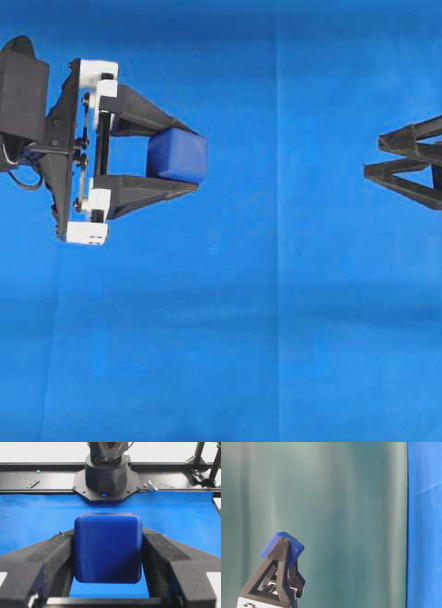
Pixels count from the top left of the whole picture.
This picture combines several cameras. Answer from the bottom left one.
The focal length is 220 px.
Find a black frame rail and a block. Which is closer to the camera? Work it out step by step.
Black frame rail: at (41, 467), depth ≈ 76.9 cm
Block: at (108, 547), depth ≈ 13.6 cm
Compare the depths: 13.6 < 76.9
Answer: block
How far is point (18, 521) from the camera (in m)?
0.569
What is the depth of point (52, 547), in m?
0.115
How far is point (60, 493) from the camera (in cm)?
63.8
